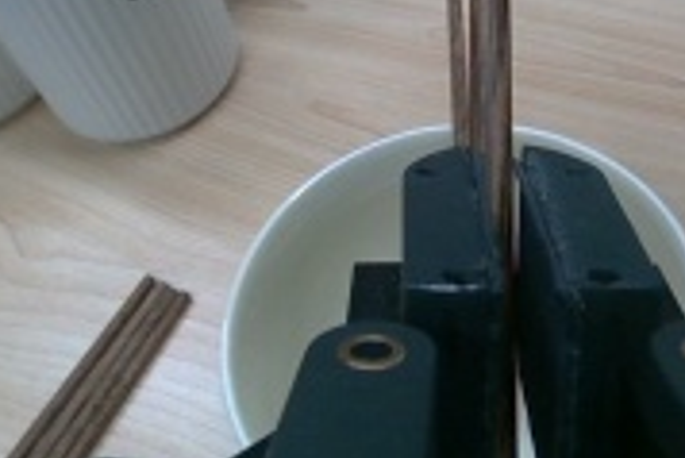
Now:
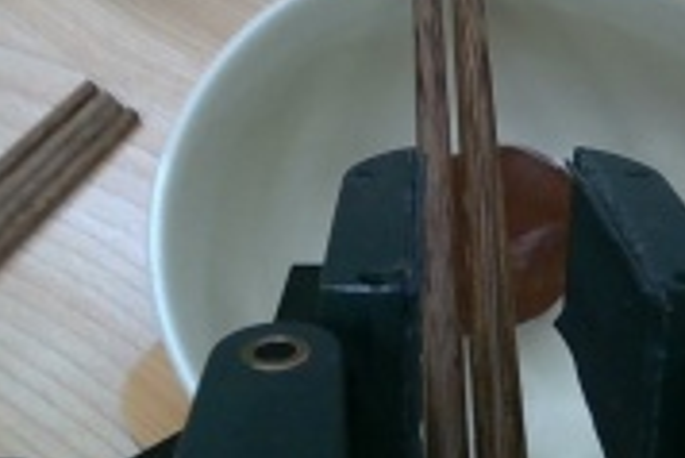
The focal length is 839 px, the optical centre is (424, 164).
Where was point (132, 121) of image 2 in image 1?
[186, 300]
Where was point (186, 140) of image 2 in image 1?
[239, 307]
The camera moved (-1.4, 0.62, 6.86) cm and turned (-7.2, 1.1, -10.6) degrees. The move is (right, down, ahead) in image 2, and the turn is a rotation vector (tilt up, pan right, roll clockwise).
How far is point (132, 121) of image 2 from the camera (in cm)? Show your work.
In image 1: (186, 300)
Lens distortion: small
With the camera's turn undone = (186, 300) rotated by (7.2, -1.1, 10.6) degrees = (160, 147)
Disparity in x = 160 - 132 = 28 px
Pixels from centre = 160 - 424 = -264 px
Depth = (focal length * move right - pixels from centre * move ahead) / disparity = (839 * (-1.4) - (-264) * 6.86) / 28 = (-1174.6 - (-1811.04)) / 28 = 636.44 / 28 = 22.7 cm
